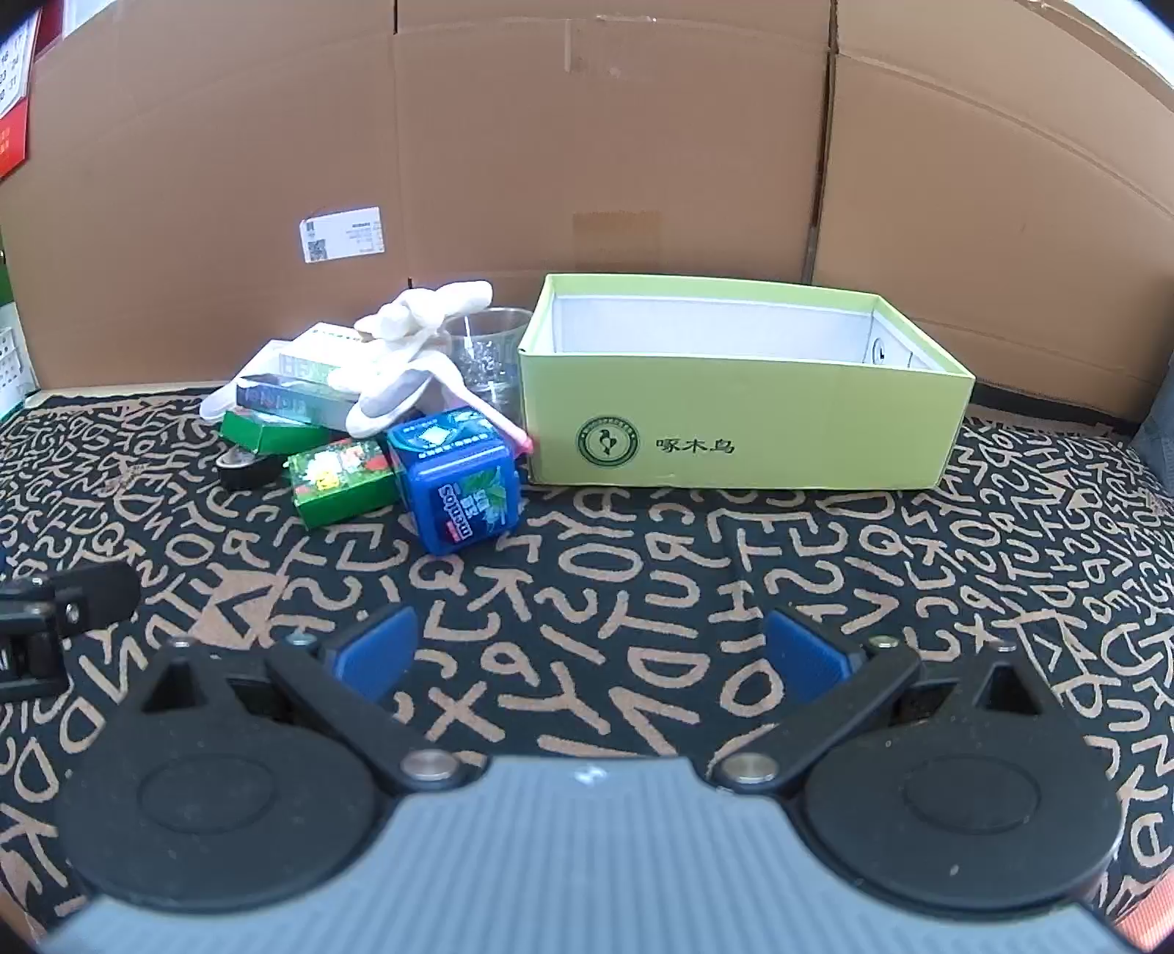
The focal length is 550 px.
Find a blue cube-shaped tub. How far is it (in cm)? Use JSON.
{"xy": [459, 487], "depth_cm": 26.3}
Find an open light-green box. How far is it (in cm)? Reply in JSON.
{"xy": [742, 439], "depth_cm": 30.9}
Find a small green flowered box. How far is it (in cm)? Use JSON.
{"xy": [338, 478], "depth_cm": 30.2}
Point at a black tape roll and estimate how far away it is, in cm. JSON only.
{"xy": [245, 470], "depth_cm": 31.4}
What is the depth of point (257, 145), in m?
0.345
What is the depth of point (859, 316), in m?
0.408
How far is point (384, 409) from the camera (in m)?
0.301
